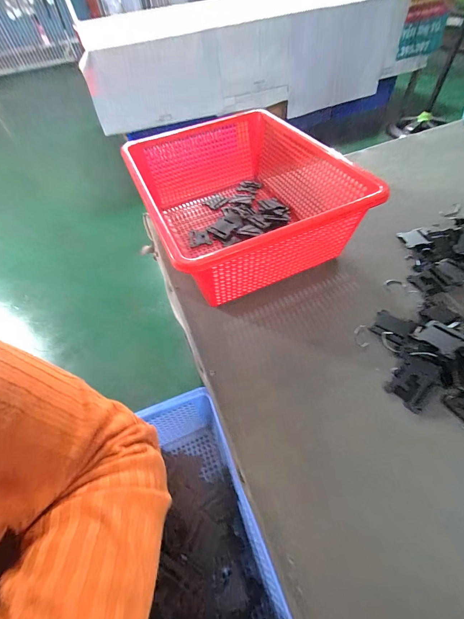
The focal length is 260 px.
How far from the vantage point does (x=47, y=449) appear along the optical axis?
143 millimetres

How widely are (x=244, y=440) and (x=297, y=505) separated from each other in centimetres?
7.9

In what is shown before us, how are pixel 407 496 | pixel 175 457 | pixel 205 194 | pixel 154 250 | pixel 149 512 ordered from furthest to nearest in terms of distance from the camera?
pixel 205 194
pixel 154 250
pixel 175 457
pixel 407 496
pixel 149 512

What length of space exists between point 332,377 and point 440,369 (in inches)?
4.98

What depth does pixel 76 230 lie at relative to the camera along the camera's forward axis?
162.5 centimetres

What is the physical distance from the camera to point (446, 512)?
243mm

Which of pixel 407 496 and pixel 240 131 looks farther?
pixel 240 131

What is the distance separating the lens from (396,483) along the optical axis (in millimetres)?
261

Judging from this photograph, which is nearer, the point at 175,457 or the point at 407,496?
the point at 407,496

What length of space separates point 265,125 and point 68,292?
1.494m

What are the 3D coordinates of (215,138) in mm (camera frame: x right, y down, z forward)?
(-34, -367, 569)

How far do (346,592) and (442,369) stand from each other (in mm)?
250

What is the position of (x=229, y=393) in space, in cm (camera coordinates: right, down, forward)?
(-0.3, 10.5, 32.5)

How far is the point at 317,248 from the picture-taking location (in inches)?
15.50

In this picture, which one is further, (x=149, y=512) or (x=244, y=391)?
(x=244, y=391)

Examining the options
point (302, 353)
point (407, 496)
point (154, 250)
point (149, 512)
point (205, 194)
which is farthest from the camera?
point (205, 194)

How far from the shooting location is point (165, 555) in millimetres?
330

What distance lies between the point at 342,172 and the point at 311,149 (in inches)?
3.43

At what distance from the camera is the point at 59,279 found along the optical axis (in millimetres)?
1603

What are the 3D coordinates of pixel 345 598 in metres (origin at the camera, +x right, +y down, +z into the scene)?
(0.099, 0.253, 0.224)

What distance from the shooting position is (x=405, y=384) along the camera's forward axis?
0.314 metres

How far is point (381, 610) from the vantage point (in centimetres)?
21.6

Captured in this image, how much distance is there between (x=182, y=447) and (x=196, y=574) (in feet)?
0.487
